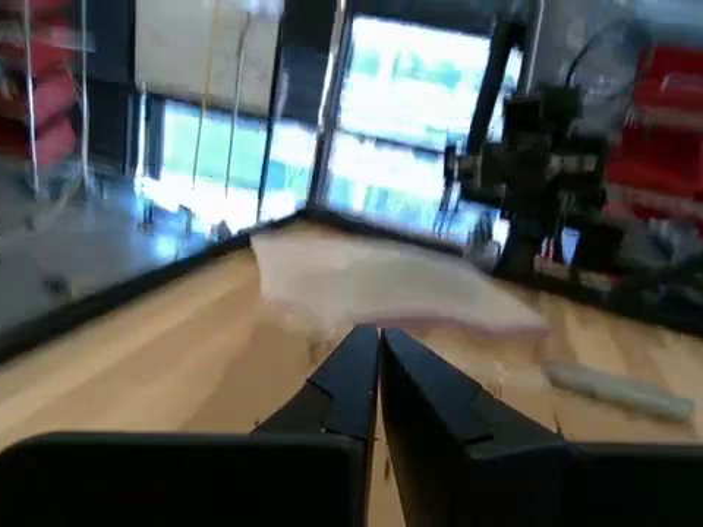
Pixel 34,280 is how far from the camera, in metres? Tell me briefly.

Somewhere near 2.32 m.

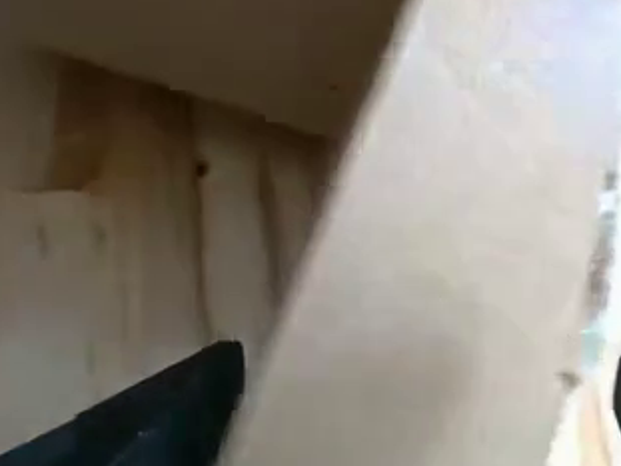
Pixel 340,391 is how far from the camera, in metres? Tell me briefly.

Somewhere near 0.10 m.

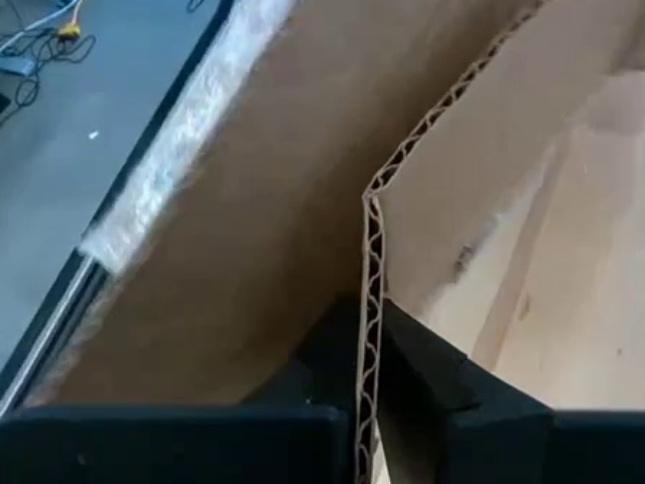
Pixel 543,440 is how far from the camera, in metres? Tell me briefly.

Somewhere near 0.04 m.

